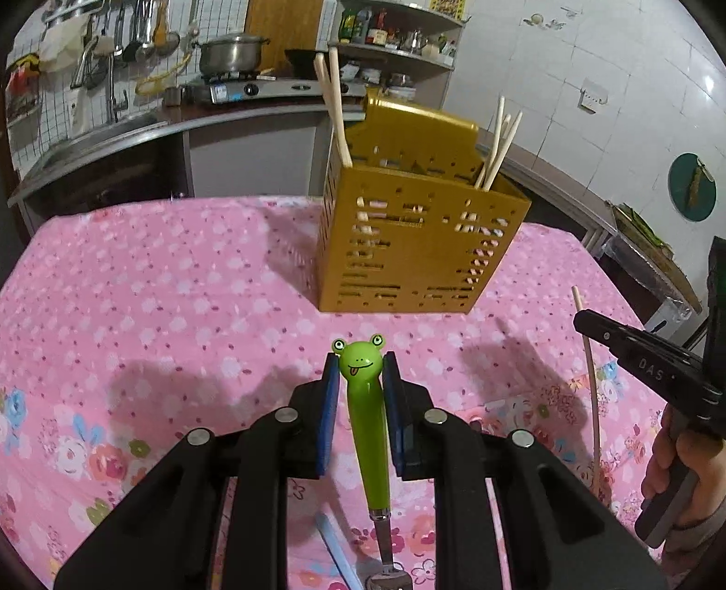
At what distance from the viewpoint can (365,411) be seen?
0.114 metres

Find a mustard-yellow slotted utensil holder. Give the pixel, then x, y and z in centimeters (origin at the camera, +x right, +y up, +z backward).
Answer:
(416, 237), at (3.8, 4.1, -20.0)

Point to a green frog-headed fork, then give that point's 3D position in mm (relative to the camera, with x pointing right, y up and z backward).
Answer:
(366, 413), at (1, -50, -114)

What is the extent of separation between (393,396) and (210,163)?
1014 millimetres

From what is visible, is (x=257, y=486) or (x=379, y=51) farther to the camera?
(x=379, y=51)

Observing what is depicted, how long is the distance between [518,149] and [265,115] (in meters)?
1.159

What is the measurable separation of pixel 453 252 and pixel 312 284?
12.8 cm

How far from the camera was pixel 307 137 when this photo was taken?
1.041 m

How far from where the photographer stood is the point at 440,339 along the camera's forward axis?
24.6 centimetres

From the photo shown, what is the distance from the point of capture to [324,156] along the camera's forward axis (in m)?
1.121

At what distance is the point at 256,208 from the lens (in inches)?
12.75

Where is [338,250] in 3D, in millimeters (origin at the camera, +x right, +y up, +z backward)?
(-17, 31, -199)

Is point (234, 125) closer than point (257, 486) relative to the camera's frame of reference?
No

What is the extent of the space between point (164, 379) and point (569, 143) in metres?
1.741

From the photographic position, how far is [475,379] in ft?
0.730

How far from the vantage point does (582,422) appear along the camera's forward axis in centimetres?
20.4

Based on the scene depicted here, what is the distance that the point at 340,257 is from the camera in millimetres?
204

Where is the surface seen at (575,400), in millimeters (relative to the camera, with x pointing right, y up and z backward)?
(220, -110, -221)

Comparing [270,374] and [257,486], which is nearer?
[257,486]
